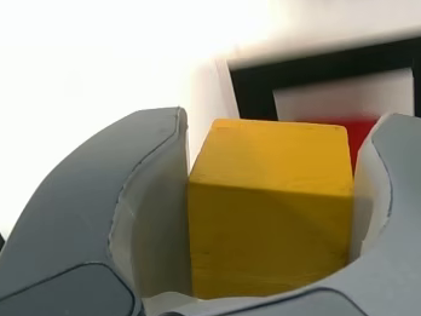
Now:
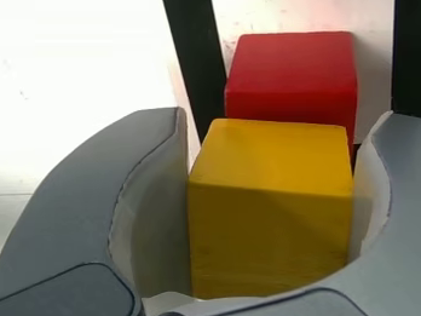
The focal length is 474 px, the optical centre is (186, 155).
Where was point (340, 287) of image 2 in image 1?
on the gripper
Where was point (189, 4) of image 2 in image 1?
[255, 97]
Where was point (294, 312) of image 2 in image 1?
on the gripper
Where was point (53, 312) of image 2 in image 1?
on the gripper
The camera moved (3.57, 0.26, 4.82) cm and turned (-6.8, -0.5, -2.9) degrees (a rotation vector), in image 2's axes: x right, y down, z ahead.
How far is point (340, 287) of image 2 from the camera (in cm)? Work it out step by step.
Match in image 1: it moves with the camera, so can't triangulate
Depth by eye ≈ 6.2 cm
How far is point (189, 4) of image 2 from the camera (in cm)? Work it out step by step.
Match in image 1: (255, 97)
Lens distortion: small
Without the rotation = (255, 97) rotated by (6.8, 0.5, 2.9) degrees = (265, 42)
Shift in x = 265 - 189 = 76 px
Pixels from centre = 265 - 186 = 79 px
Depth = (focal length * move right - pixels from centre * move ahead) / shift = (474 * 3.57 - 79 * 4.82) / 76 = (1692.18 - 380.78) / 76 = 1311.4 / 76 = 17.3 cm
